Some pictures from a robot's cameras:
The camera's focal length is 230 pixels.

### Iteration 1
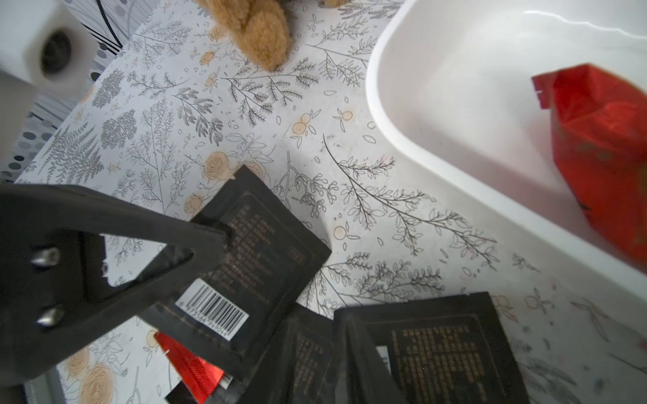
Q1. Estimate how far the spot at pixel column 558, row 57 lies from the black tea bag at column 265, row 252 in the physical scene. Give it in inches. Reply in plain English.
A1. That's roughly 8.4 in.

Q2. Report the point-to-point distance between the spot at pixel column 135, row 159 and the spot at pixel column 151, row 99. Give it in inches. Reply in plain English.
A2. It's about 3.1 in.

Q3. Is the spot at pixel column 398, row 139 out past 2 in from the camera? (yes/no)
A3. Yes.


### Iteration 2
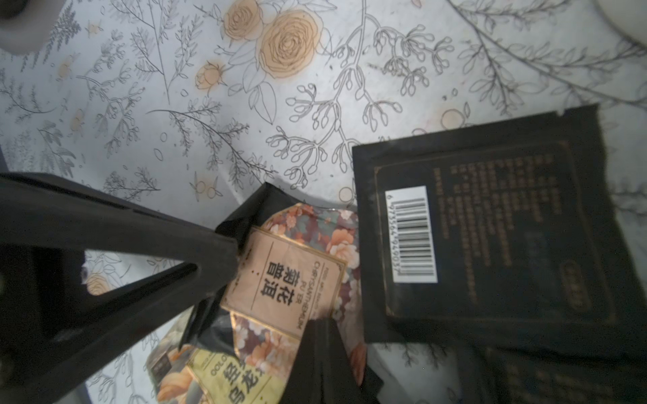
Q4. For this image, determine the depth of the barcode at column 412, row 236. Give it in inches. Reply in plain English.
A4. Approximately 3.7 in.


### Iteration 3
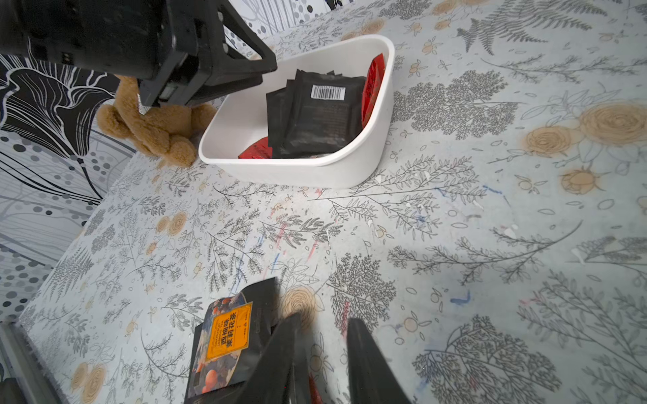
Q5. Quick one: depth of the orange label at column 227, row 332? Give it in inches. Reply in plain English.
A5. Maybe 8.4 in.

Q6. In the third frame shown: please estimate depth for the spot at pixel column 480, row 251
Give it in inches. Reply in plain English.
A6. I'd say 6.7 in.

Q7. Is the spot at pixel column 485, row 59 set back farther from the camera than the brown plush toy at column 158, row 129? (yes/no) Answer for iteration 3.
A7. No.

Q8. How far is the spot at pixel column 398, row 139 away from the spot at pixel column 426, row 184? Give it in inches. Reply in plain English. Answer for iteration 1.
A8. Best guess: 2.6 in.

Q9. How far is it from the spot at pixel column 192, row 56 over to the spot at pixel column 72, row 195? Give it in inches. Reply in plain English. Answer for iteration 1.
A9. approx 10.4 in

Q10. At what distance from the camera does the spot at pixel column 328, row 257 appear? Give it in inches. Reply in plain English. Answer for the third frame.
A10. The camera is 8.8 in from the spot at pixel column 328, row 257.

